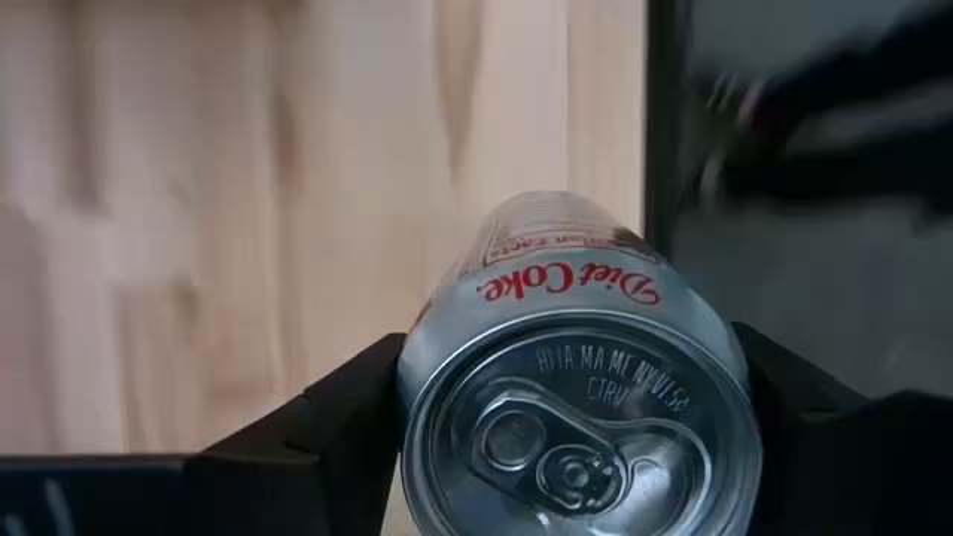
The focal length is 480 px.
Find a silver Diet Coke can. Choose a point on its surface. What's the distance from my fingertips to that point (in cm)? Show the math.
Where the fingertips would meet: at (524, 356), depth ~ 11.0 cm
Silver Diet Coke can: at (578, 371), depth ~ 7.7 cm
Ahead = object depth - fingertip depth = 7.7 - 11.0 = -3.3 cm
Right of the fingertips ~ 0.6 cm
Down from the fingertips ~ -0.3 cm
Distance = sqrt(ahead**2 + right**2 + down**2) = sqrt((-3.3)**2 + 0.6**2 + (-0.3)**2) = 3.4 cm
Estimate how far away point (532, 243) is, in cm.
8.8
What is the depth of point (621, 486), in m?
0.08
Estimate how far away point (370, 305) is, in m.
0.29
